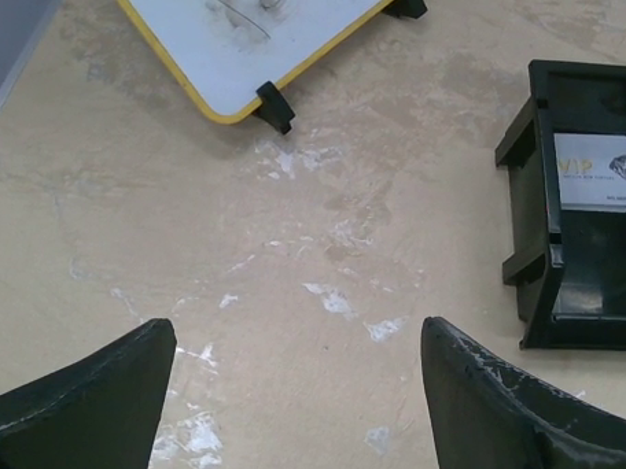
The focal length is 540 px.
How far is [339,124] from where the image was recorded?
0.413 meters

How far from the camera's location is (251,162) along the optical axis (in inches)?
15.80

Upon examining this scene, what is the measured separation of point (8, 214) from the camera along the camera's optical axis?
0.386 metres

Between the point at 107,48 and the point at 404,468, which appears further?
the point at 107,48

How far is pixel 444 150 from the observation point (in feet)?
1.334

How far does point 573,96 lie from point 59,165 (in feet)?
1.217

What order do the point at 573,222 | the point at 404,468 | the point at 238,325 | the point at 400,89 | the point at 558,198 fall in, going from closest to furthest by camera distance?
the point at 558,198
the point at 404,468
the point at 238,325
the point at 573,222
the point at 400,89

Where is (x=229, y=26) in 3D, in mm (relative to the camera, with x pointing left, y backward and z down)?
(57, -373, -144)

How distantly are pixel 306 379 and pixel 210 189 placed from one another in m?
0.152

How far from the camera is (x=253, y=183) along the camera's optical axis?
39.5 centimetres

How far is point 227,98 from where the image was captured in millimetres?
374

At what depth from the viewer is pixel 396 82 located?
42.7cm

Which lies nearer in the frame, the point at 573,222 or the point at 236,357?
the point at 236,357

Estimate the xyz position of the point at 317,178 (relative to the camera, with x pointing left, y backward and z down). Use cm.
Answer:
(-0.4, -39.7, -4.1)

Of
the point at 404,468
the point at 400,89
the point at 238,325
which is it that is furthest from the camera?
the point at 400,89

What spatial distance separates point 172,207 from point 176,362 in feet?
0.363

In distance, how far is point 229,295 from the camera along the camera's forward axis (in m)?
0.366

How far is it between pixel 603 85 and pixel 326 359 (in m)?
0.259

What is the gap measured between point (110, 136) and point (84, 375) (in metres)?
0.344

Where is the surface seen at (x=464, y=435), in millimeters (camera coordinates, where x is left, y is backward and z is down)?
(-30, -104, 40)

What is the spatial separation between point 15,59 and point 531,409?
48.8 centimetres

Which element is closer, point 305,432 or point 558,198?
point 558,198

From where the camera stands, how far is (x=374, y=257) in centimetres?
37.7
